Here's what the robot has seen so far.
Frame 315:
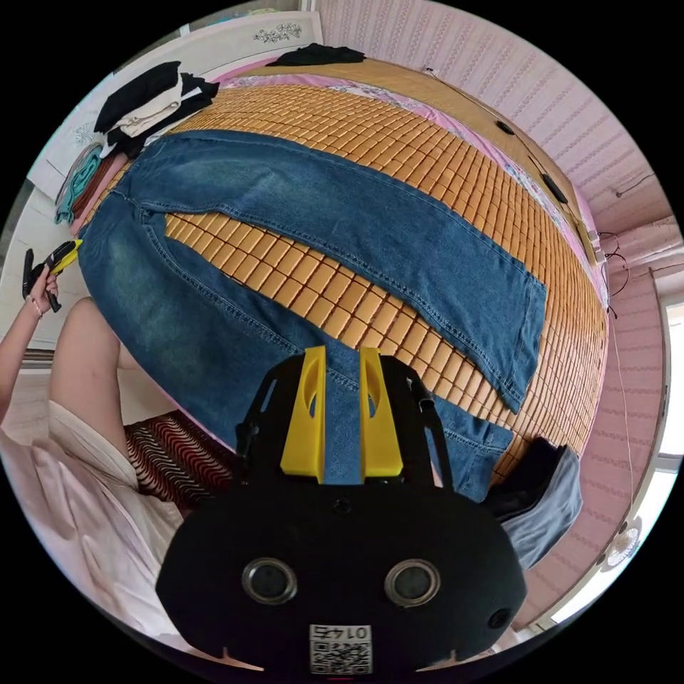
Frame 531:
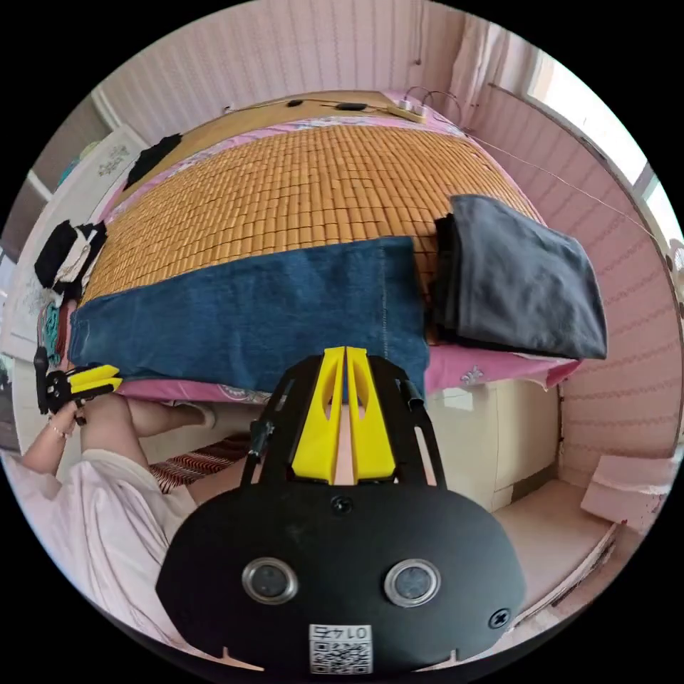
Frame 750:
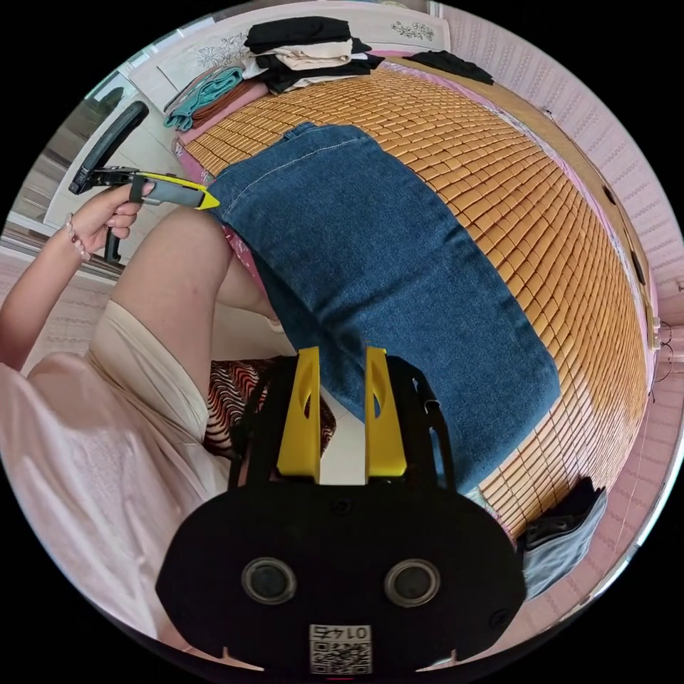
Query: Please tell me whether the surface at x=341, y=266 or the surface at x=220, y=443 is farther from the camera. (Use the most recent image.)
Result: That's the surface at x=220, y=443.
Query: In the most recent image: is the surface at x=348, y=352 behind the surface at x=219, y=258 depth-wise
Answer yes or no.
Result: No.
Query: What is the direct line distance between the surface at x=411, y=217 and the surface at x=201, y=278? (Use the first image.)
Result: They're about 14.0 in apart.
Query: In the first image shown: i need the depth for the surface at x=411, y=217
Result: About 11.5 in.
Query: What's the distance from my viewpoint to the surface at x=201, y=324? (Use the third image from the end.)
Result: 9.9 in, roughly.
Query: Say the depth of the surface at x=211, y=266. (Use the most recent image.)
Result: Roughly 12.7 in.
